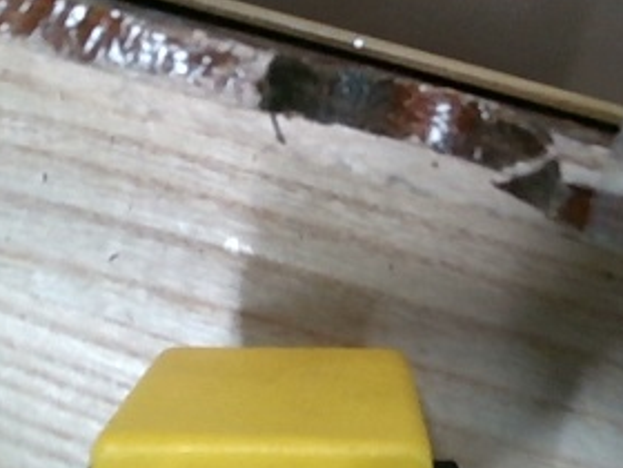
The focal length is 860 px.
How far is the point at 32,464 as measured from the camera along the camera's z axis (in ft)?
0.71

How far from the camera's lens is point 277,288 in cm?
19.3

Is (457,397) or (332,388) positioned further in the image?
(457,397)

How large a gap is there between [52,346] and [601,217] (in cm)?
14.3

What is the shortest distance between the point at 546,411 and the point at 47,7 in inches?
5.22

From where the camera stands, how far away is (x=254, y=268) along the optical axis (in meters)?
0.19

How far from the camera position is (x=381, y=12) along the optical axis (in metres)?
0.29

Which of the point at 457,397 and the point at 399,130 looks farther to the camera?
the point at 457,397

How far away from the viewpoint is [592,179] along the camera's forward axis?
10.9 centimetres

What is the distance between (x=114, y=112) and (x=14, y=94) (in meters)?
0.02

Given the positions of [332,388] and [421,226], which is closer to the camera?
[332,388]

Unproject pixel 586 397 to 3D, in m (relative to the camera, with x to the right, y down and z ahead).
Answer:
(0.059, 0.035, 0.186)

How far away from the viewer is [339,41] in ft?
0.43

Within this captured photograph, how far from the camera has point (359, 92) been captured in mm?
116

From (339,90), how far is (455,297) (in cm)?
8.2

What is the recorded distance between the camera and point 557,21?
281 millimetres

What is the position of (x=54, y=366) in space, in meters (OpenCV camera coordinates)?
(-0.061, 0.031, 0.209)

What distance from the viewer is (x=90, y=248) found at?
0.20m

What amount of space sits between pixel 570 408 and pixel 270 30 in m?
0.11

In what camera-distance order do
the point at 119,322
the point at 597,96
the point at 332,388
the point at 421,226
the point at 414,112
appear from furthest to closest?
the point at 597,96 > the point at 119,322 > the point at 421,226 > the point at 332,388 > the point at 414,112

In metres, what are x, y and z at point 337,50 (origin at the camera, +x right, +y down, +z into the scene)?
(0.004, -0.027, 0.124)

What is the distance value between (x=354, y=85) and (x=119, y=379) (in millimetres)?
117

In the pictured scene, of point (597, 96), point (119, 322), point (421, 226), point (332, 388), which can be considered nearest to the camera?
point (332, 388)
